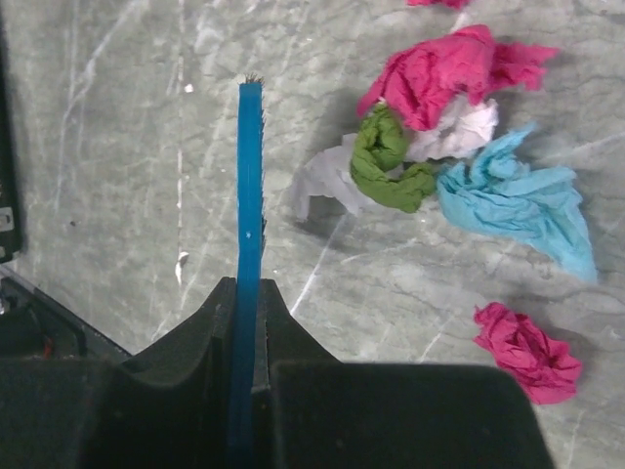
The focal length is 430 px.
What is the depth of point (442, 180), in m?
0.180
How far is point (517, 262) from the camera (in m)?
0.187
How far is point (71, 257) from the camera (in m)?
0.450
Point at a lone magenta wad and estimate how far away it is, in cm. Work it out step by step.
Location: (528, 352)
Edges: (486, 306), (572, 396)
Span in pixels = √((572 − 486)² + (396 − 306)²) = 124 px
True span ≈ 5.1 cm
Depth = focal length × true span / span in pixels = 430 × 5.1 / 124 = 17.7 cm
